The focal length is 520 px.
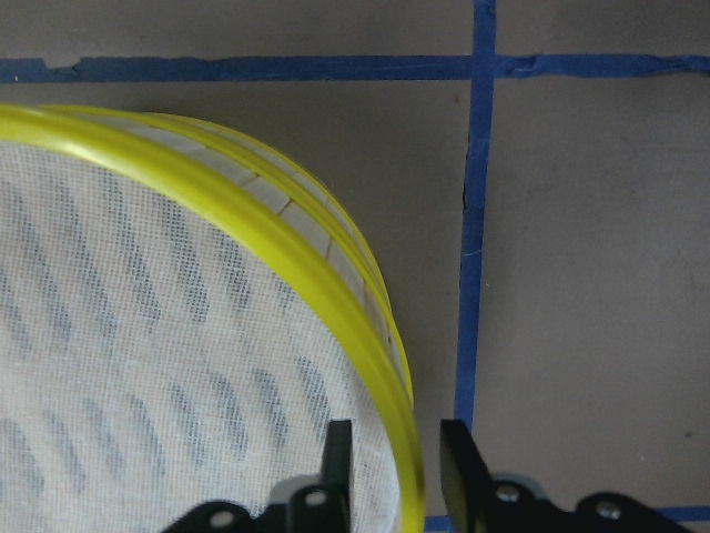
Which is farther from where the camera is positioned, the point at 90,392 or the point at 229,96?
the point at 229,96

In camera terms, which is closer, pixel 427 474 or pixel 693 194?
pixel 693 194

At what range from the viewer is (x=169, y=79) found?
22.3cm

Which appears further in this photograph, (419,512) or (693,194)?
(693,194)

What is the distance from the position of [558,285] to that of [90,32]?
241 millimetres

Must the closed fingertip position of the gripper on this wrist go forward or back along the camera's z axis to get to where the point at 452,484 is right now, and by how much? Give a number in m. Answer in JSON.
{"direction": "back", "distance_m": 0.020}

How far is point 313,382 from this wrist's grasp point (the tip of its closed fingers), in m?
0.035

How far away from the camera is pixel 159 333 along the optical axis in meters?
0.173

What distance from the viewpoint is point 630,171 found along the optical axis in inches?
9.47

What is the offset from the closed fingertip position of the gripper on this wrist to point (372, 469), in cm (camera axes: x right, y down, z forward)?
(-0.7, 0.9, 0.9)

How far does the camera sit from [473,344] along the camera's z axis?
26.1 cm

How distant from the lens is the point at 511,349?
0.262 metres

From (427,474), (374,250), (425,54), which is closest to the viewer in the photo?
(425,54)

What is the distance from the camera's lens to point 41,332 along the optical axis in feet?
0.570

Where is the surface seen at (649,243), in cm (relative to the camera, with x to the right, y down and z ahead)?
(14.2, -1.1, 25.0)

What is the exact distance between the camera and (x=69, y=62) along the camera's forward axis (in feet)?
0.723

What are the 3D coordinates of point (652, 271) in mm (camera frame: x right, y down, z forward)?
(146, 2, 254)

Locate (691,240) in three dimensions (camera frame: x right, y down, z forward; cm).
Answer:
(16.3, -1.3, 25.0)

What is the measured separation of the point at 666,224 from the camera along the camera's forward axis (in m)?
0.248

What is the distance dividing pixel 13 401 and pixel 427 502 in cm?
20.9

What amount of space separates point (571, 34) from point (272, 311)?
0.579ft

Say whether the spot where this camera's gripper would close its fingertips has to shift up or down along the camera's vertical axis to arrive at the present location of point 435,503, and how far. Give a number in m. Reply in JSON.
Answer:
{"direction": "down", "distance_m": 0.073}

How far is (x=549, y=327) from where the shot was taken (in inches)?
10.23

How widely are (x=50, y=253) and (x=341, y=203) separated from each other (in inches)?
4.75

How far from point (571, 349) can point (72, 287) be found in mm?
226

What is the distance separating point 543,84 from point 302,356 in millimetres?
161

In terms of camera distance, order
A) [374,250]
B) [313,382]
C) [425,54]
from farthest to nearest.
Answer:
[374,250]
[425,54]
[313,382]
